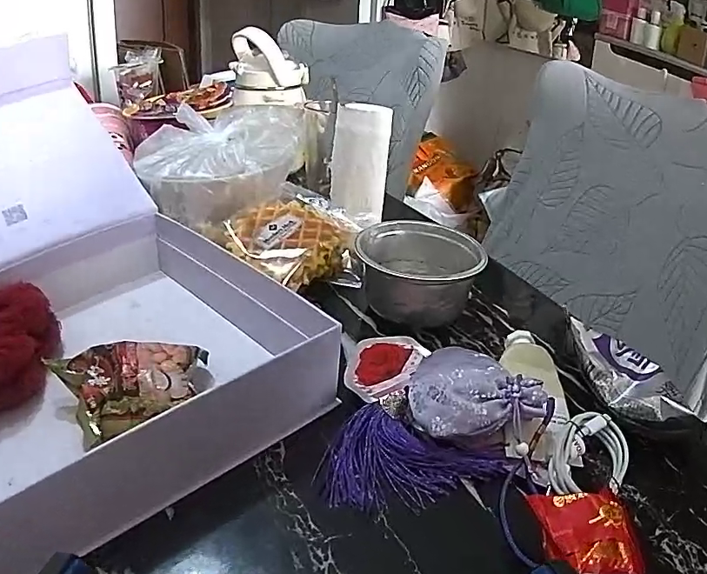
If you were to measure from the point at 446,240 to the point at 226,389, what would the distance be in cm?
24.1

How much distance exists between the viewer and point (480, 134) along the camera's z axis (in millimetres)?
2379

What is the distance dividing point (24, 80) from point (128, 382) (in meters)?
0.387

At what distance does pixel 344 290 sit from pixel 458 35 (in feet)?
6.560

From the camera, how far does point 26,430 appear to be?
0.270m

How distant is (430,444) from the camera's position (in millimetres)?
285

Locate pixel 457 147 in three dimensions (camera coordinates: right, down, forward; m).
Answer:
(0.479, -0.654, 2.379)

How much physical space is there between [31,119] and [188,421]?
37.3 centimetres

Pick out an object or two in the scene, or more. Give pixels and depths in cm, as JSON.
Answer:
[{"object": "red embroidered pouch", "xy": [590, 532], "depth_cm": 21.3}, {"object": "purple tasselled sachet", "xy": [460, 393], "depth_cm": 27.8}, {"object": "open white box", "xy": [298, 358], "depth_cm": 27.4}, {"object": "patterned pouch", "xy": [126, 386], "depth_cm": 26.0}]

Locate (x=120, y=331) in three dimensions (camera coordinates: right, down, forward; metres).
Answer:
(-0.169, 0.028, 0.362)

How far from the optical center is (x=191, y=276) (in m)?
0.403

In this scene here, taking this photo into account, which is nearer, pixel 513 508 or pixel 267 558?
pixel 267 558

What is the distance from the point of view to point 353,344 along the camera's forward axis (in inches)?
14.74

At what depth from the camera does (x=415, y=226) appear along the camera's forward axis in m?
0.434

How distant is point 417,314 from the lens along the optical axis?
377 millimetres

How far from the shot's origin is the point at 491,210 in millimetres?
1917

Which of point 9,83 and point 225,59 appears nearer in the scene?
point 9,83

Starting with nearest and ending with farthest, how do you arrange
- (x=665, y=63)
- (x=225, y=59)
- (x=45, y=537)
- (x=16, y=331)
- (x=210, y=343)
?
(x=45, y=537)
(x=16, y=331)
(x=210, y=343)
(x=665, y=63)
(x=225, y=59)
